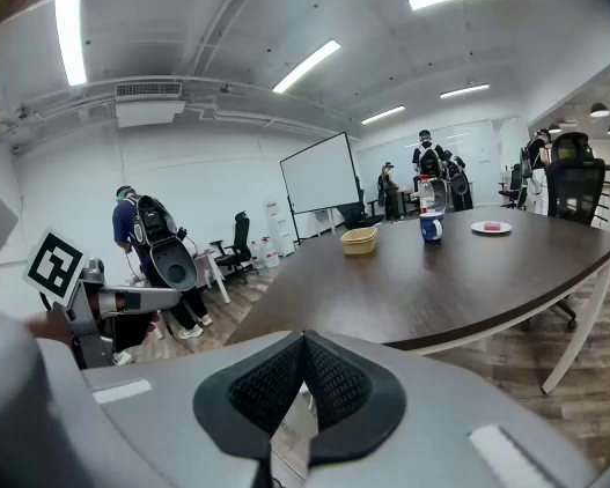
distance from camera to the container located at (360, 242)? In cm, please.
I'd say 58.6 cm.
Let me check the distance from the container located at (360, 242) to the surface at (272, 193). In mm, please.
I get 3630 mm.
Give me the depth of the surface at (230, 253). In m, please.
Maybe 3.088 m.
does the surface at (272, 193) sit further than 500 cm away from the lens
No
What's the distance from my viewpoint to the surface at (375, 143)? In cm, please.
Roughly 513.3 cm from the viewpoint.
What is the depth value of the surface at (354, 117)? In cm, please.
Approximately 512.8 cm.
